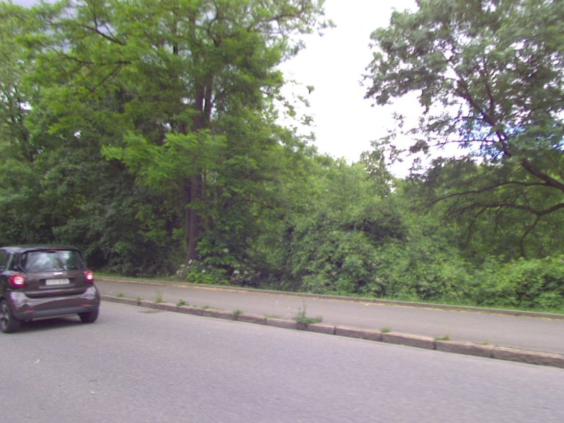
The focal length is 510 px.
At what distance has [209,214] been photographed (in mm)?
15630

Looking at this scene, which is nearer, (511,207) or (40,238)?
(511,207)

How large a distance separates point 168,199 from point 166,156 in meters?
3.58

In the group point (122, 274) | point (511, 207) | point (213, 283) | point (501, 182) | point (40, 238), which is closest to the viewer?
point (122, 274)

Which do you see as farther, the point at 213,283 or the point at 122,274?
the point at 213,283

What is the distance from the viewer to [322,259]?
13042 millimetres

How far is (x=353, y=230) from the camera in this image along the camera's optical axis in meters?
13.9

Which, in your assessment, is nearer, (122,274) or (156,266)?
(122,274)

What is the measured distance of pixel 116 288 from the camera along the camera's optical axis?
29.6 feet

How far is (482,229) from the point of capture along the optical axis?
996 inches

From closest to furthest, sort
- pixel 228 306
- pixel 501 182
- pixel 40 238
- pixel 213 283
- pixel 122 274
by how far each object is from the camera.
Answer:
pixel 122 274, pixel 228 306, pixel 213 283, pixel 501 182, pixel 40 238

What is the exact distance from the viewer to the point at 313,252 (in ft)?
44.0

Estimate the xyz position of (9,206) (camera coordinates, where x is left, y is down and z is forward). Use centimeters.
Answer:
(1235, -19, 2396)

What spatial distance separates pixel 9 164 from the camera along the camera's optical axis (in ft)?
87.8

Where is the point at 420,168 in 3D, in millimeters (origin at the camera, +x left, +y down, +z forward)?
(-6247, -1848, 22620)

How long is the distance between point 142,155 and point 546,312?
1094 centimetres

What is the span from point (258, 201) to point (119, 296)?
1095 cm

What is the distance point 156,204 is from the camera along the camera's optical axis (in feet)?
66.9

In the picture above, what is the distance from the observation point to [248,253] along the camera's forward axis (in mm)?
18049

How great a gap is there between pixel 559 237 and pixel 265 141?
571 inches

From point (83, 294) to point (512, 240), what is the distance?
62.1 feet

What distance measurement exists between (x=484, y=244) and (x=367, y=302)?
15.5 m

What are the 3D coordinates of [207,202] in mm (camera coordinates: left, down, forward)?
(2465, -287, 17103)
